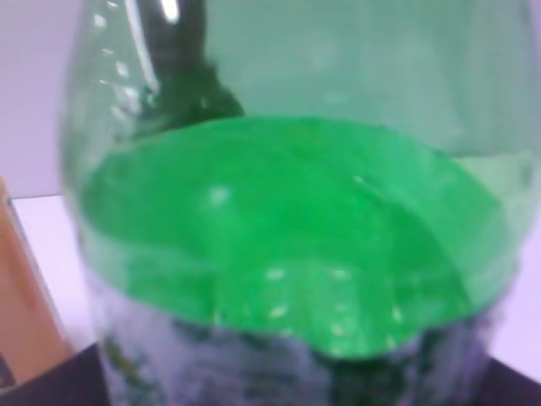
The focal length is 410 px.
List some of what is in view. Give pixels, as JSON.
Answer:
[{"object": "sprite", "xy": [287, 221]}]

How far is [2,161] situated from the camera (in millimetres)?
410

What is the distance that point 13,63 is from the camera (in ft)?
1.22

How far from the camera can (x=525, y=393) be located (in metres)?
0.06

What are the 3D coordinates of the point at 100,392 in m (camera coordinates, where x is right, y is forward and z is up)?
(-0.026, 0.064, -0.031)

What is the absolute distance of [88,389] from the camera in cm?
6.4

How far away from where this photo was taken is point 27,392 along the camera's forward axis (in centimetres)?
6.4

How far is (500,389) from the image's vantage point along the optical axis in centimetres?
6.5

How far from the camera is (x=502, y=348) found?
267mm

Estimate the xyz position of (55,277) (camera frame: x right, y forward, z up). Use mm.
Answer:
(-157, 301, -62)

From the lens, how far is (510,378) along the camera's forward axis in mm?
69
